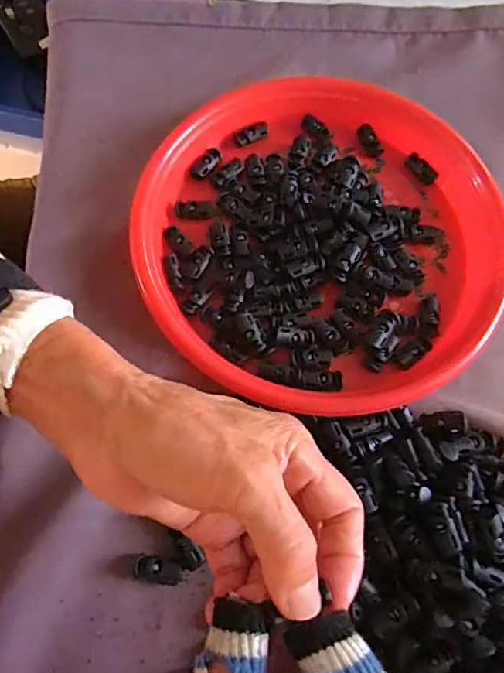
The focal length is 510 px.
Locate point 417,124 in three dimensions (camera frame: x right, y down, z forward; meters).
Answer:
(0.126, -0.161, 0.388)

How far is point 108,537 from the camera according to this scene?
299mm

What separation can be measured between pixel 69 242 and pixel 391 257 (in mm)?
229

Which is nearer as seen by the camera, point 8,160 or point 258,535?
point 258,535

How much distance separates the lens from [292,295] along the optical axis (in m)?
0.349

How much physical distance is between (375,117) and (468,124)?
73mm

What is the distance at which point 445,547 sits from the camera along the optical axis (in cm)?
27.3

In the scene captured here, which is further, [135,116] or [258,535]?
[135,116]

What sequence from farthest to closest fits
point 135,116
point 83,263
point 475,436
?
point 135,116
point 83,263
point 475,436

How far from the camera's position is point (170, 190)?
0.375 meters

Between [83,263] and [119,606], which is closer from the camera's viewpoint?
[119,606]

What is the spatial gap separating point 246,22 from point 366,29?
0.346 feet

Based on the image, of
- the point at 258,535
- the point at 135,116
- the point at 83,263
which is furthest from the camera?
the point at 135,116

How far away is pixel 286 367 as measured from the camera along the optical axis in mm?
336

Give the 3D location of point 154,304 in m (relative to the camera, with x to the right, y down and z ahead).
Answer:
(-0.062, -0.021, 0.329)

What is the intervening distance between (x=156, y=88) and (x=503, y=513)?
401 millimetres

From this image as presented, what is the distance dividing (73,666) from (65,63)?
1.453ft

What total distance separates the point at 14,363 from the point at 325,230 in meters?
0.225

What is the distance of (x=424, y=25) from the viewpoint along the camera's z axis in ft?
1.454

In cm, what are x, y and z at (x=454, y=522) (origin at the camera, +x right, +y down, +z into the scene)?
(11.1, 10.2, 27.9)

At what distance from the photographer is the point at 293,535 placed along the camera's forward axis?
17.2 cm

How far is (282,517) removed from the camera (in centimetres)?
17.2

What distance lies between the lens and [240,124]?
0.396 metres
